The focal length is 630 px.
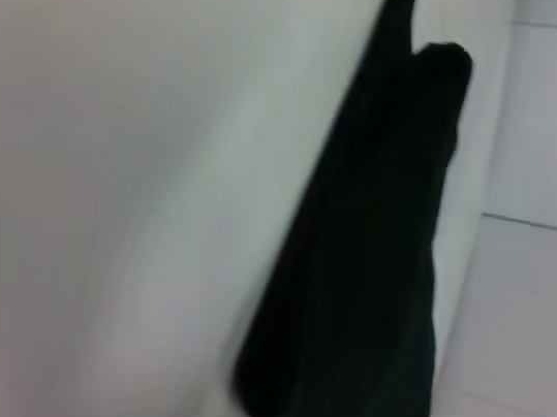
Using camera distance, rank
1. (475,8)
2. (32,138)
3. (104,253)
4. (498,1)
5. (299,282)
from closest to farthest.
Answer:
(32,138) → (104,253) → (299,282) → (475,8) → (498,1)

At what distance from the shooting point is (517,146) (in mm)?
1172

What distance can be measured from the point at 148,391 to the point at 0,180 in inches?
3.06

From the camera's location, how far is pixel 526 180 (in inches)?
47.45

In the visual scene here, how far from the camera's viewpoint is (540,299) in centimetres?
112.8

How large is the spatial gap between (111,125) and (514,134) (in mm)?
1141

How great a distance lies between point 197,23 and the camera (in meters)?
0.142

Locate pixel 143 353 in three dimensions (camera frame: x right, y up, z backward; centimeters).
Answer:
(-3.3, -3.5, -15.2)

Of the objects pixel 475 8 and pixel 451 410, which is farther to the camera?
pixel 451 410

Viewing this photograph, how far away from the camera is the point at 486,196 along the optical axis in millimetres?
1261

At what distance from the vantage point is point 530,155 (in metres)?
1.173

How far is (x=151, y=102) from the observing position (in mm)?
133

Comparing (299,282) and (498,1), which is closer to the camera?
(299,282)

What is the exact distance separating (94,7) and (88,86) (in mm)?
14

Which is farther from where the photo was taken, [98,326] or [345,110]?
[345,110]

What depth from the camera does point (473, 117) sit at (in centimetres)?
75.6

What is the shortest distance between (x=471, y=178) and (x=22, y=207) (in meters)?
0.857

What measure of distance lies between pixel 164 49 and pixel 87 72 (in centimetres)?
2.4

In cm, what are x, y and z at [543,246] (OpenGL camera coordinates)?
(49.1, -7.0, -119.8)

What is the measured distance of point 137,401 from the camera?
0.154 meters

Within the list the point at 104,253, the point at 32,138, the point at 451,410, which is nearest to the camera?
the point at 32,138

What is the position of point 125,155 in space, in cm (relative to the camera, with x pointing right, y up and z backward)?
(-3.2, 1.1, -12.9)

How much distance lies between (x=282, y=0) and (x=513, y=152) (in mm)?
1090
